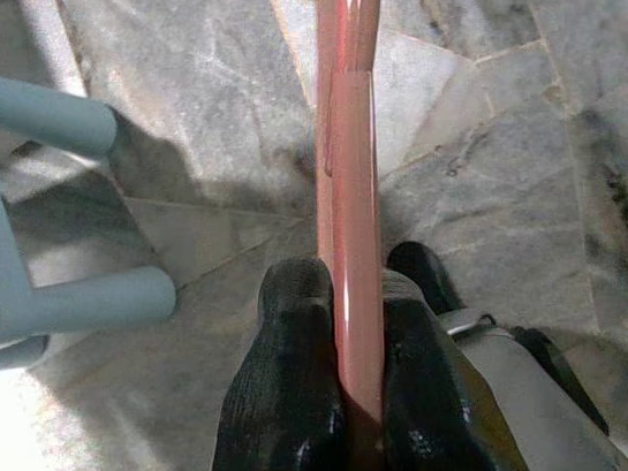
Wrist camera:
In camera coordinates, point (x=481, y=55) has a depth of 62.7 cm.
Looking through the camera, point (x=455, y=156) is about 62.7 cm away.
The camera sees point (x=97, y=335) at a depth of 68.8 cm.
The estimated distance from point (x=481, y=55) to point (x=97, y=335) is 67.8 cm.
